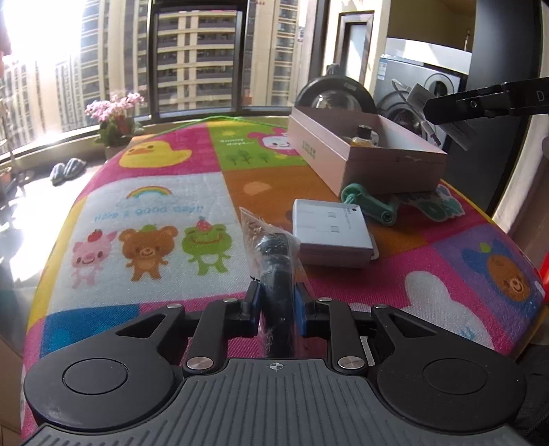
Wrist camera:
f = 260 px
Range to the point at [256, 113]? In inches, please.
76.9 inches.

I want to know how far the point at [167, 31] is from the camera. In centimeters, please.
135.1 centimeters.

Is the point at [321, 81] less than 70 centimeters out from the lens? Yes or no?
No.

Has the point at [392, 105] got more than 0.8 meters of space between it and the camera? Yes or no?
Yes.

